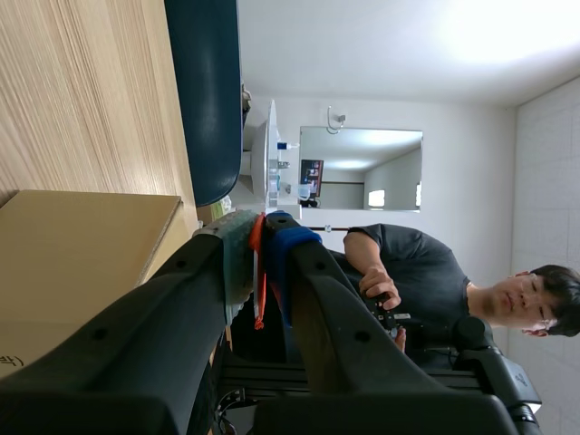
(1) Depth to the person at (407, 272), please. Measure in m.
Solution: ~1.084 m
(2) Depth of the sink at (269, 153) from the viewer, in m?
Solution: ~2.431 m
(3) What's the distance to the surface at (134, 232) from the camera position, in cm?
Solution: ~19.5 cm
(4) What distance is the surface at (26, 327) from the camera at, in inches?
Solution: ~5.9 in
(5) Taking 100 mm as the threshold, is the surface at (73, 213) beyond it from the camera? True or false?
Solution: true
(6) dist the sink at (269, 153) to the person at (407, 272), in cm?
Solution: ~156.2 cm
